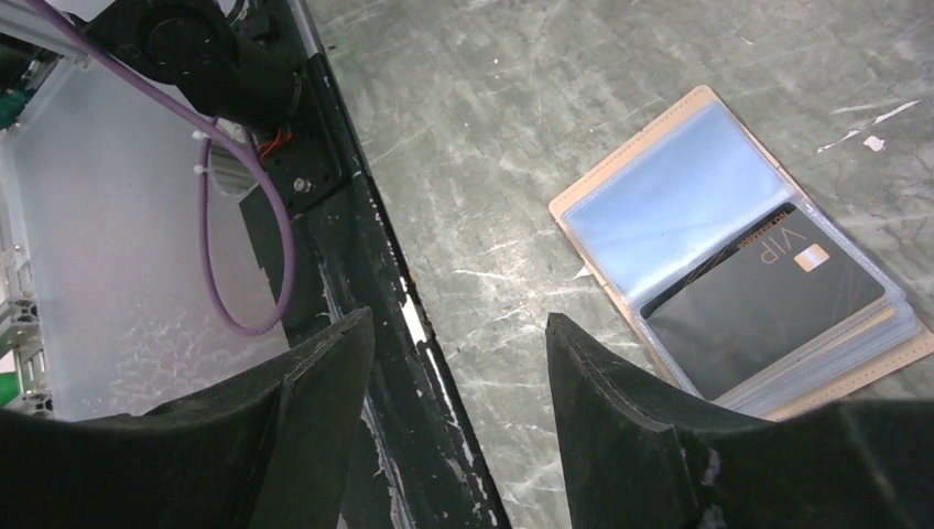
so is the card at column 780, row 285 left of the tool tip or what
Answer:
No.
From the fingertips, how far forward (along the gripper axis) is the card at column 780, row 285, in centimetres?
Answer:
4.8 cm.
